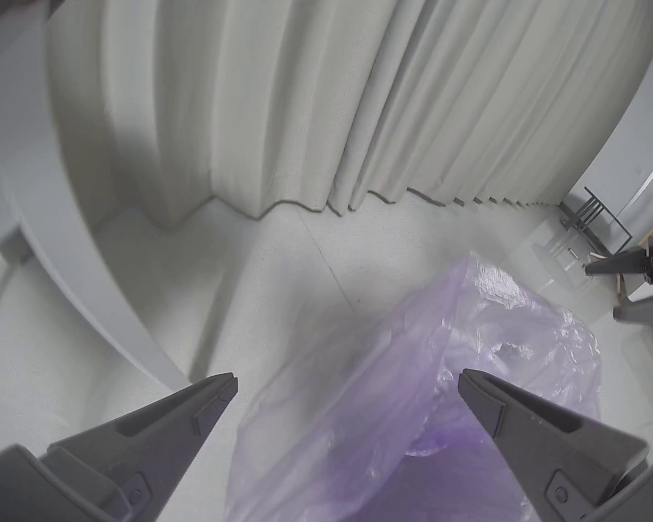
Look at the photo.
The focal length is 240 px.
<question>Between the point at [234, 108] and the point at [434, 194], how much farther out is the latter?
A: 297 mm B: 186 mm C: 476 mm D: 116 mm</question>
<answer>C</answer>
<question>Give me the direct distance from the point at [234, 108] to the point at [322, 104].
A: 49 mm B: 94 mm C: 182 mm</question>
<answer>C</answer>
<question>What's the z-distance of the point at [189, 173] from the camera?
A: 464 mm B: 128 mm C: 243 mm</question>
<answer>A</answer>
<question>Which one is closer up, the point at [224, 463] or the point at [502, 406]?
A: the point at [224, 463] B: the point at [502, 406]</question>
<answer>B</answer>
